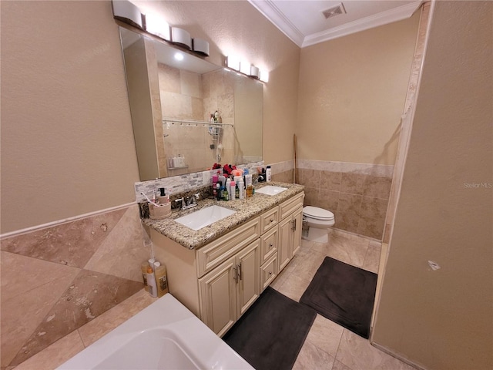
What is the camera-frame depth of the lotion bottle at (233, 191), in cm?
157.8
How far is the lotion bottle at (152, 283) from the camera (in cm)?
121.0
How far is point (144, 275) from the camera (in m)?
1.239
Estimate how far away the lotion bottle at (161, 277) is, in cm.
121.5
